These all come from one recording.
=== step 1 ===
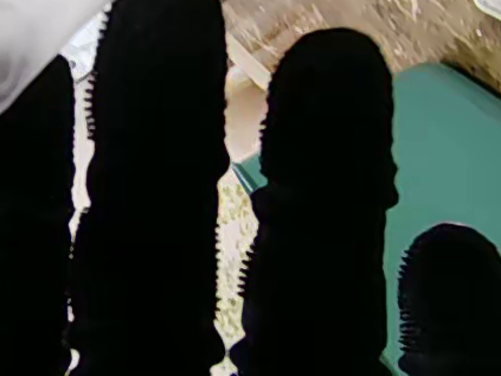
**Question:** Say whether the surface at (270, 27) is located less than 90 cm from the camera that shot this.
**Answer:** Yes

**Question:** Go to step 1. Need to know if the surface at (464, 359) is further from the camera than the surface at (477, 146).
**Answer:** No

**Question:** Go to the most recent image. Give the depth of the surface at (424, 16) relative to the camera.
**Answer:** 40.6 cm

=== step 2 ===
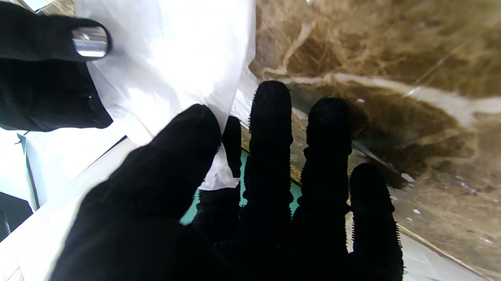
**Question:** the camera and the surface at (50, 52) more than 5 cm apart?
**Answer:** Yes

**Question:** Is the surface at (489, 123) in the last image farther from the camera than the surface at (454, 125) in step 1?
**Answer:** No

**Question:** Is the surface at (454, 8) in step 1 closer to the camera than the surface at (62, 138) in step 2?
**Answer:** Yes

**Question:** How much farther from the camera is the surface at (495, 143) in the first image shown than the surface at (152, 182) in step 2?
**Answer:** 31.3 cm

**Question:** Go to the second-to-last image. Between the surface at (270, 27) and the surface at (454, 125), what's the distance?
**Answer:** 32.9 cm

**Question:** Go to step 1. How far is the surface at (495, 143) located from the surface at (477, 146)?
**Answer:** 0.8 cm

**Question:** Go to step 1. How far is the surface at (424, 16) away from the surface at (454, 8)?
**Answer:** 3.1 cm

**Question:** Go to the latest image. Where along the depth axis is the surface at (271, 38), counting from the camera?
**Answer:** 9.3 cm

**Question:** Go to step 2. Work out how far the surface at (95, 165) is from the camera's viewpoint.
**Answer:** 94.8 cm

